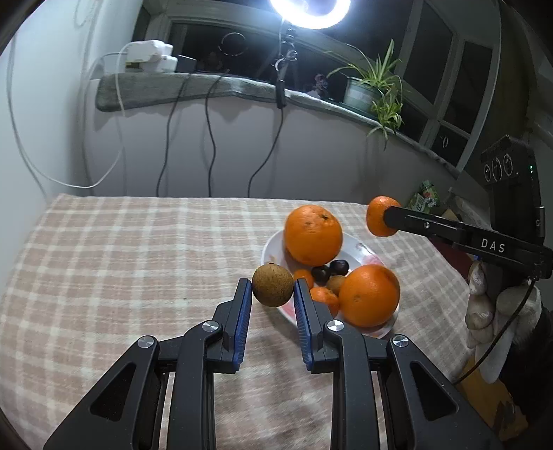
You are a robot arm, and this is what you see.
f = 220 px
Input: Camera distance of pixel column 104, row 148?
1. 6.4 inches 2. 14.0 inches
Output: 2
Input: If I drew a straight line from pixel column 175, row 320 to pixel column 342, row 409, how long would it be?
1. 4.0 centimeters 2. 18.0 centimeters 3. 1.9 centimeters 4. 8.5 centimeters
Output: 2
